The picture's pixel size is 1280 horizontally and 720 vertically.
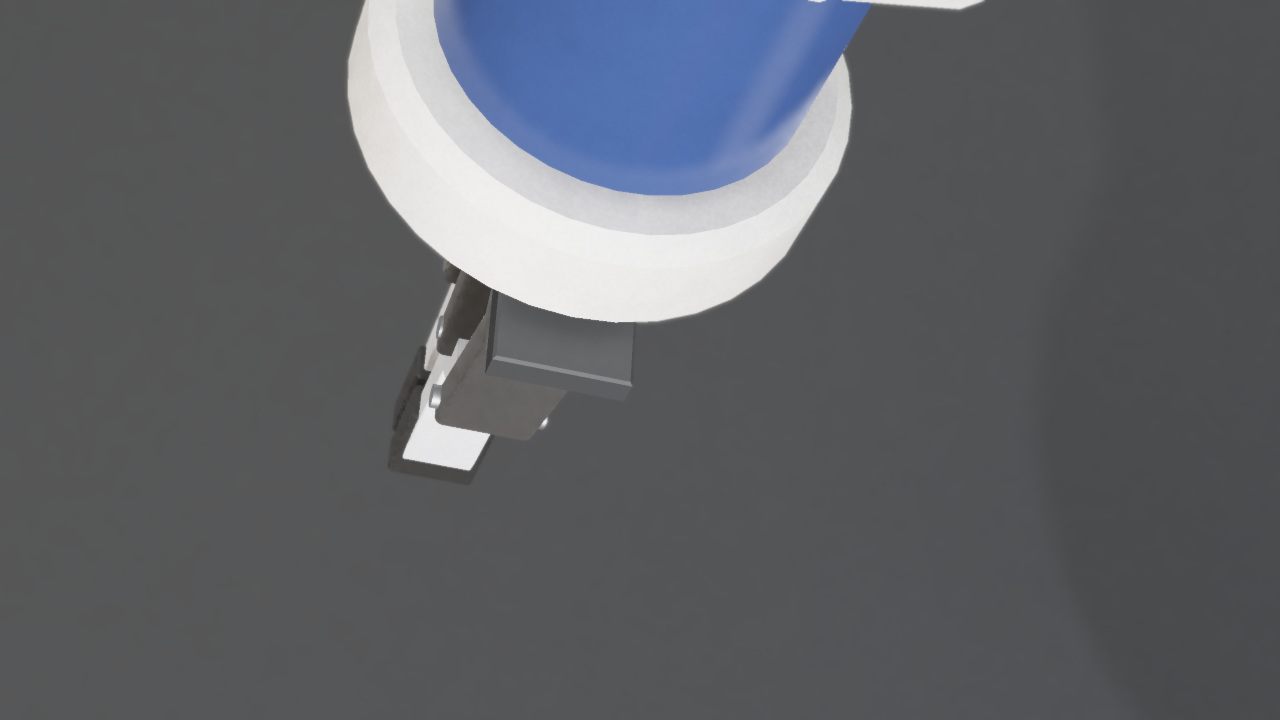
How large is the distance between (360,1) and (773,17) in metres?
0.655

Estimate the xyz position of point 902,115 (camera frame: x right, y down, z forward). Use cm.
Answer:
(9.9, -9.2, 98.7)

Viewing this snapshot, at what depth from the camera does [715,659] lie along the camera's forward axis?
0.883 meters

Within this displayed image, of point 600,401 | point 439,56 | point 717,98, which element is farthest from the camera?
point 600,401

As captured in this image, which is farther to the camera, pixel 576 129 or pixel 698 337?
pixel 698 337

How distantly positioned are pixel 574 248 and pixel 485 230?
0.57 inches

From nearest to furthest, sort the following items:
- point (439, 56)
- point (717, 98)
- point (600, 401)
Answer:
point (717, 98) < point (439, 56) < point (600, 401)

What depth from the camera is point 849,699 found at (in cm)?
87.7

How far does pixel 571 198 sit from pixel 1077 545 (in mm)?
531

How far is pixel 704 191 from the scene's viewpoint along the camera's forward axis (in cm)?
41.2

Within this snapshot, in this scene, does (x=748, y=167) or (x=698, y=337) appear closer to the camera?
(x=748, y=167)

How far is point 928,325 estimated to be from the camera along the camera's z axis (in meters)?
0.945

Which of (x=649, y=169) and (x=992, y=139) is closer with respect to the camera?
(x=649, y=169)

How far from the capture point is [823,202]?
968 millimetres

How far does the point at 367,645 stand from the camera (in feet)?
2.897

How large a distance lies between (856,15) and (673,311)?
0.063 metres

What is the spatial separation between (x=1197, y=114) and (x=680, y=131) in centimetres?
63.3

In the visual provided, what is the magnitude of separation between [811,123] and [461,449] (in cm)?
12.9

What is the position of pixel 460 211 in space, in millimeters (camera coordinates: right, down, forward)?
(-28, -23, 409)

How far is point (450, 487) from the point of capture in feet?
2.990

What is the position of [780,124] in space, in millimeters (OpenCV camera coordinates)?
(22, -36, 405)

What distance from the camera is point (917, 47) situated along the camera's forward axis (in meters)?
1.002

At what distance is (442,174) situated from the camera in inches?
16.00
